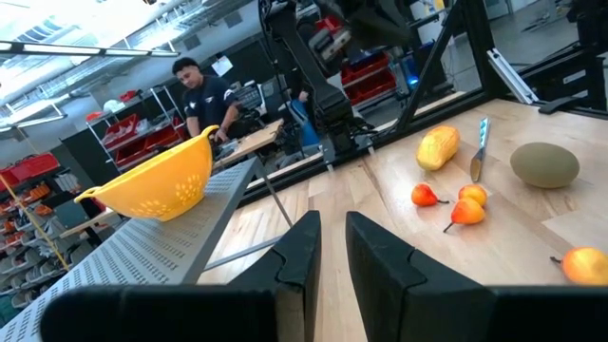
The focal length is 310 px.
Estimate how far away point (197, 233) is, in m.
0.297
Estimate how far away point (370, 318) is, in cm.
8.0
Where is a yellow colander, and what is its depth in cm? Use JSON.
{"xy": [157, 191], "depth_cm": 34.1}
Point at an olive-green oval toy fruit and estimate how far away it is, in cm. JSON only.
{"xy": [545, 165], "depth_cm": 34.5}
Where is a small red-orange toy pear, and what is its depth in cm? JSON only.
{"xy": [467, 213], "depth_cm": 35.7}
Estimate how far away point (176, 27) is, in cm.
440.0
